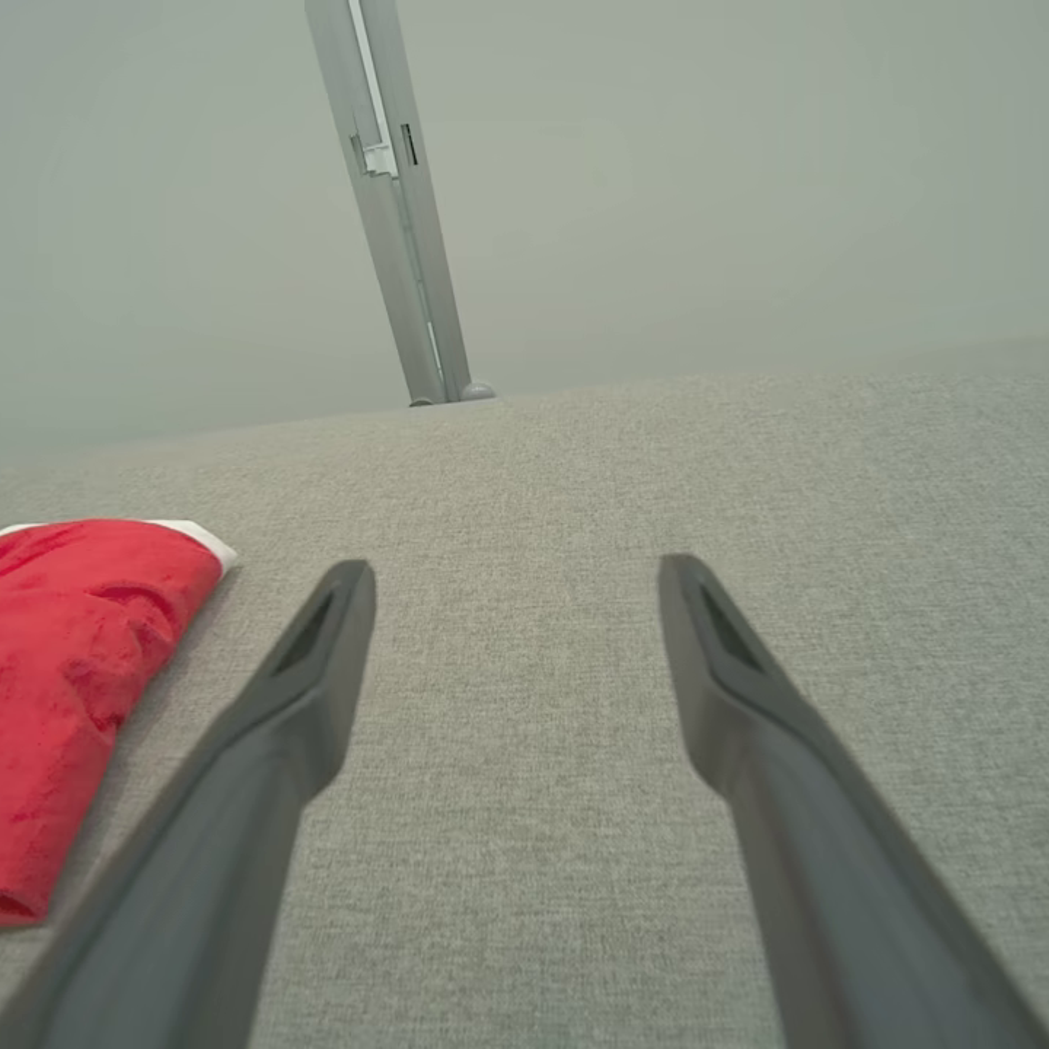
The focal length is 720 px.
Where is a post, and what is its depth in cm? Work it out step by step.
Location: (397, 217)
Opposite edges: (358, 209), (433, 190)
Span in the image = √((433 − 358)² + (209 − 190)²) = 77 px
Physical span ≈ 7.6 cm
Depth = focal length × physical span ÷ span in the image = 720 × 7.6 ÷ 77 = 71.1 cm
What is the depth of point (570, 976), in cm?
16.8
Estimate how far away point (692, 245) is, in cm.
69.6
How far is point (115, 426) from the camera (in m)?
0.861
